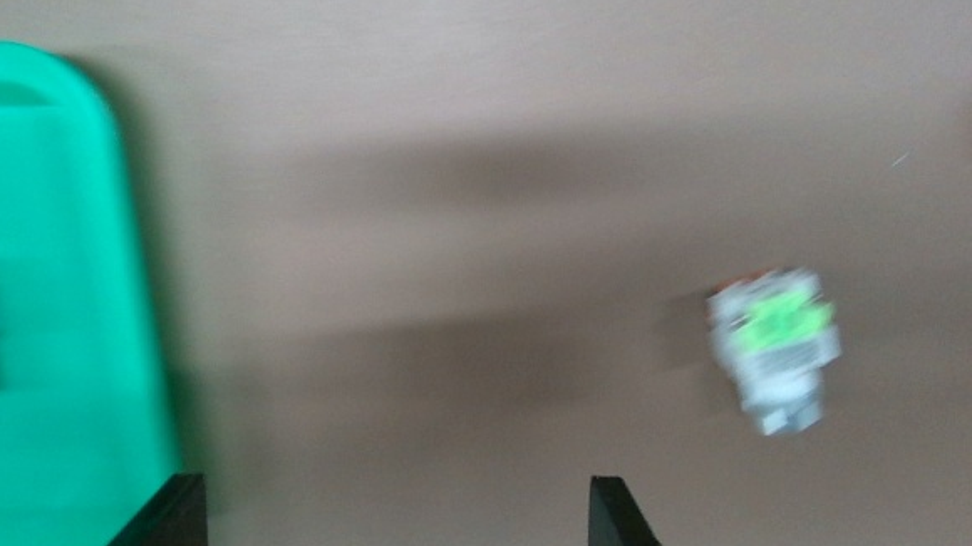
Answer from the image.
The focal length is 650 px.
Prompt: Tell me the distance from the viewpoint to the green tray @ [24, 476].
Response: It's about 32.0 centimeters away.

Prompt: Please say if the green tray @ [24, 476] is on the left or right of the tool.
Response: Left, as far as I can tell.

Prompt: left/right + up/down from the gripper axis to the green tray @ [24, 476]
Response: Move the gripper 19.7 centimeters to the left and 6.6 centimeters down.

